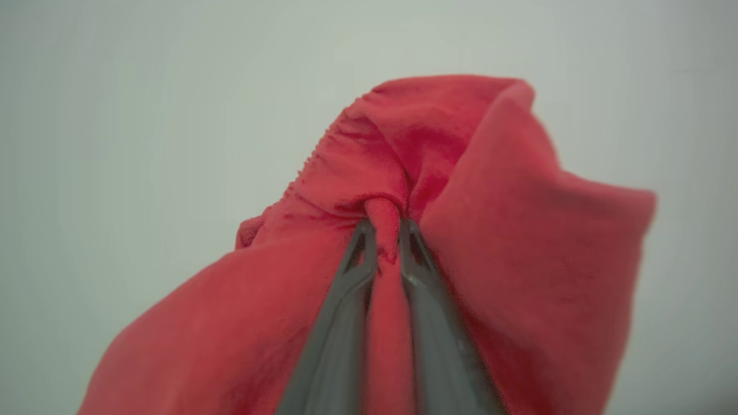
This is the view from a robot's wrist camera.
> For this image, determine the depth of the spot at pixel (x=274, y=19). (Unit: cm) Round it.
40
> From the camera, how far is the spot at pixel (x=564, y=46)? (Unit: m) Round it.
0.42
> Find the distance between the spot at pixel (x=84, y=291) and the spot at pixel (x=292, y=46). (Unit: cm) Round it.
49
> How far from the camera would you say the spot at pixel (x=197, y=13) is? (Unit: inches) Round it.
16
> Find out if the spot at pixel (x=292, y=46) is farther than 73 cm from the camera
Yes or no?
No
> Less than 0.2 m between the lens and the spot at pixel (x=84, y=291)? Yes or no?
No
